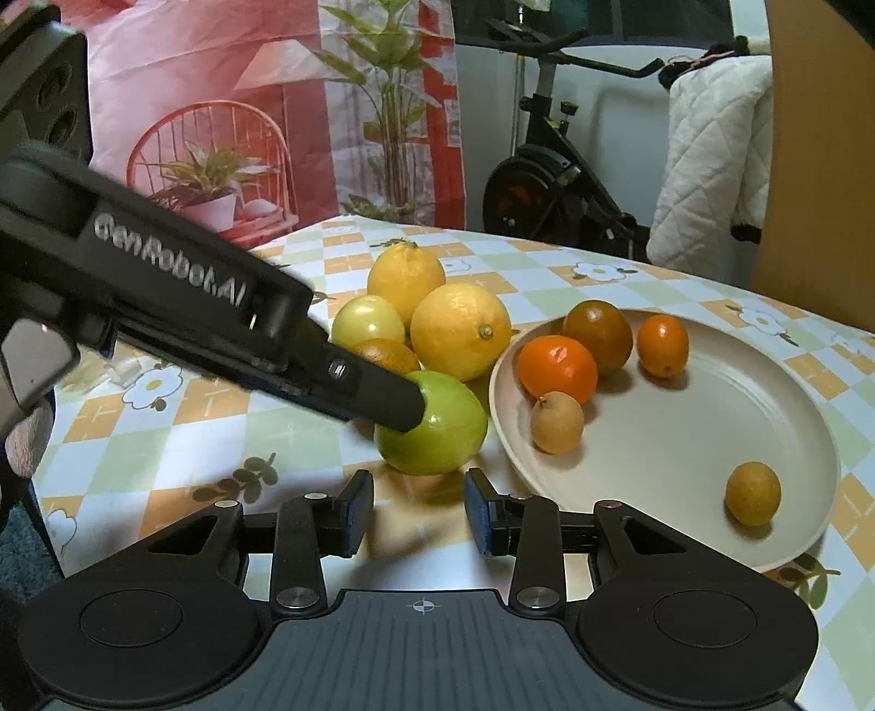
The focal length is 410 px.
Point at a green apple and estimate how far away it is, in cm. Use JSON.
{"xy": [451, 433], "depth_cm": 14.3}
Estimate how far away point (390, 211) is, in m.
1.048
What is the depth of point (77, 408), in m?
0.245
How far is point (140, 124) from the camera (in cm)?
61.4
